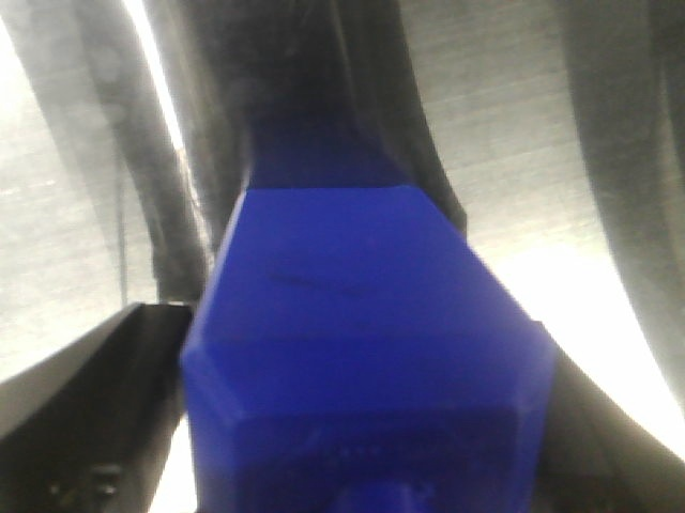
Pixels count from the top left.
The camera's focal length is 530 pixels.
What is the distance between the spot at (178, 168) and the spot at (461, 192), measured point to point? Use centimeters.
It's about 6.5cm.

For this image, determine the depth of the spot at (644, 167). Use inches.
Roughly 4.9in.

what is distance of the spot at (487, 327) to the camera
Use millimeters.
70mm from the camera.

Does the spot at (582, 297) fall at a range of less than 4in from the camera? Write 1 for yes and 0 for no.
0

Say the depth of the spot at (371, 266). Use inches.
About 3.3in from the camera.

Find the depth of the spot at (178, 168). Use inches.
I'd estimate 4.6in.

